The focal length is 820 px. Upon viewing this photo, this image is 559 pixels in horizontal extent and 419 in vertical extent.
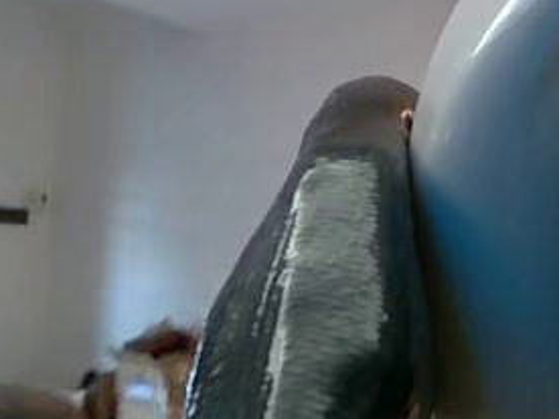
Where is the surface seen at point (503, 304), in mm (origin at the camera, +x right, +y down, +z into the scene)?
(20, 9, 72)

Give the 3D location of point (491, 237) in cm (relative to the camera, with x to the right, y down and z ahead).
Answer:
(1.8, 0.3, 7.0)

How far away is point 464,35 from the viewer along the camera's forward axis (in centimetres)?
7.0

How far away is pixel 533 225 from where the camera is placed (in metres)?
0.07

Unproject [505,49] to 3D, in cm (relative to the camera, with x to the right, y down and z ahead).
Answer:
(1.8, -1.3, 6.3)

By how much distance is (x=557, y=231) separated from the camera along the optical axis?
0.07 meters

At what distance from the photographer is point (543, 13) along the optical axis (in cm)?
6.1

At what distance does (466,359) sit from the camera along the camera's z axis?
0.08 meters

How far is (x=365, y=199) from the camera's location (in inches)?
2.63

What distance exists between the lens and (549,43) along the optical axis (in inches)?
2.45

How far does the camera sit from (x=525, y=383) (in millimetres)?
76

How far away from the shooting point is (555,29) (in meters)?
0.06
